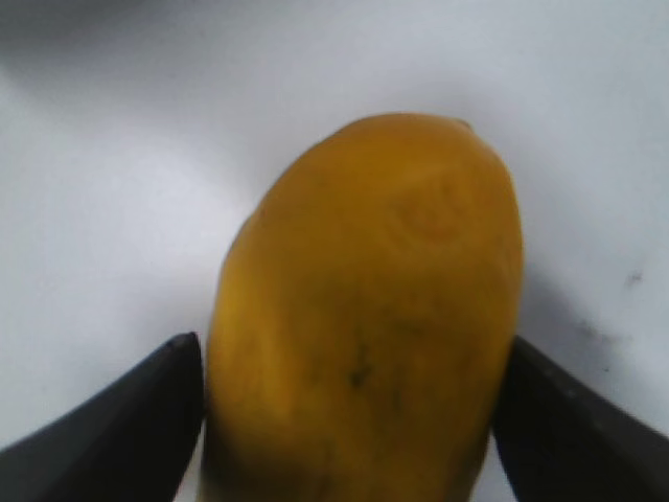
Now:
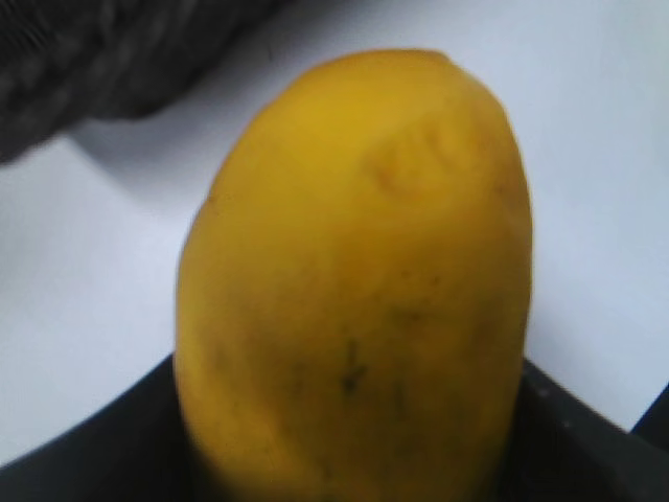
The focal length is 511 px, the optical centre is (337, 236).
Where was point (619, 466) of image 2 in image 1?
on the gripper
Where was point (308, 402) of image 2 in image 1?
moved
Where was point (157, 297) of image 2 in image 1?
[50, 252]
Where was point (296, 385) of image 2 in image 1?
moved
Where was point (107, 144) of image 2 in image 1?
out of view
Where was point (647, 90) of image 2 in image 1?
out of view
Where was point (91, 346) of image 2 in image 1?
out of view
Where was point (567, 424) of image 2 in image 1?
on the gripper
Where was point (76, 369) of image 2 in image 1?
out of view
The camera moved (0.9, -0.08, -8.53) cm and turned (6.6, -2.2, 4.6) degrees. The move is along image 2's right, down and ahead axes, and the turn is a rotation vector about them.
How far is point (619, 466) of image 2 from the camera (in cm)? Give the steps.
Same point in image 1: it moves with the camera, so can't triangulate
Depth by eye ≈ 6.9 cm
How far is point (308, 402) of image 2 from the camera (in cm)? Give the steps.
Same point in image 1: it moved, so can't triangulate
Depth by eye ≈ 6.6 cm
